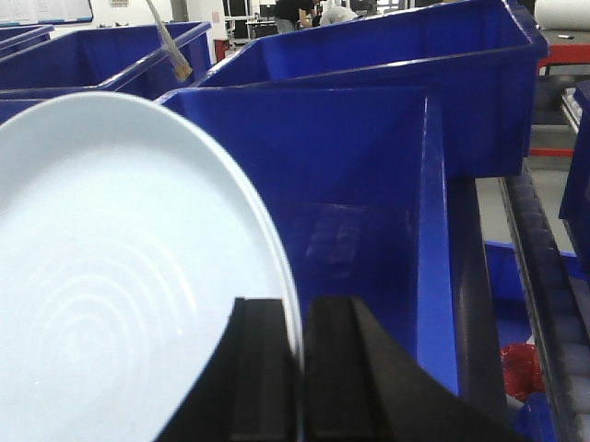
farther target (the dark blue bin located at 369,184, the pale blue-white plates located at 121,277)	the dark blue bin
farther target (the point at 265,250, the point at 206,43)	the point at 206,43
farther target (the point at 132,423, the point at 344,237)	the point at 344,237
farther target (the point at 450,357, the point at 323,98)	the point at 323,98
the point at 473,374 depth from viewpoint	37.8cm
